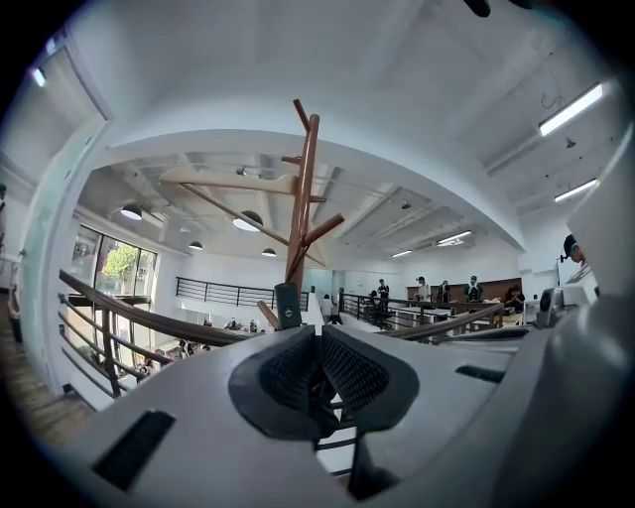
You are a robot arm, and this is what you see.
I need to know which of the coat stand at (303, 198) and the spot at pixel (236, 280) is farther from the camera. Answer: The spot at pixel (236, 280) is the more distant one.
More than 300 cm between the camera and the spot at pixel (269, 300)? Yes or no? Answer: Yes.
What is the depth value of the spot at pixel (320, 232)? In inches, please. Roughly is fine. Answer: Roughly 11 in.
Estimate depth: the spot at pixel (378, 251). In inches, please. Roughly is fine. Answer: Looks like 245 in.
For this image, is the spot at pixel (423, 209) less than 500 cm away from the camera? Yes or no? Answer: Yes.
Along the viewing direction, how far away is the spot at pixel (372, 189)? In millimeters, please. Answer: Estimated at 3382 mm.
